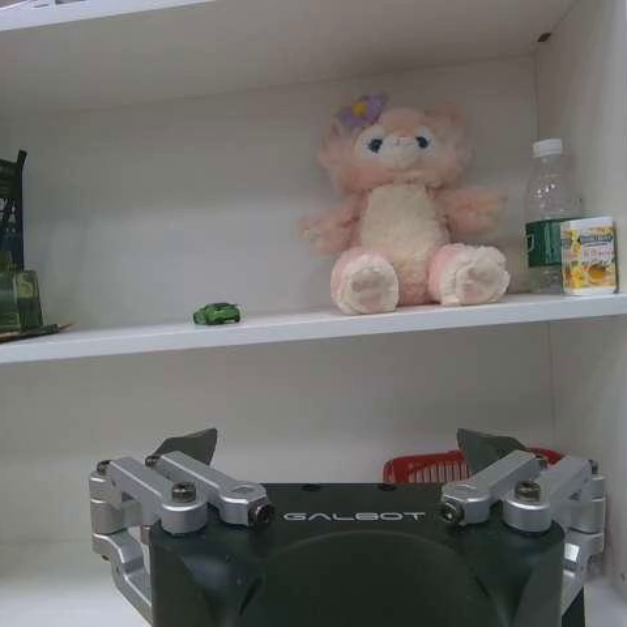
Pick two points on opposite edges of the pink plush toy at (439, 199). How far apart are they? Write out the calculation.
Physical size ≈ 19.9 cm
Edges: (337, 206), (502, 195)
Apparent size = √((502 - 337)² + (206 - 195)²) = 165 px
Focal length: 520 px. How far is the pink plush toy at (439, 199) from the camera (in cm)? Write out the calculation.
Depth = focal length · physical size / apparent size = 520 · 19.9 / 165 = 62.7 cm
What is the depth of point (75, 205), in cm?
78.2
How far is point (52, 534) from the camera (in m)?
0.834
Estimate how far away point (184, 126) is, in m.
0.755
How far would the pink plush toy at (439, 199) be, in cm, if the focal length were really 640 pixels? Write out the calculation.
Depth = focal length · physical size / apparent size = 640 · 19.9 / 165 = 77.2 cm
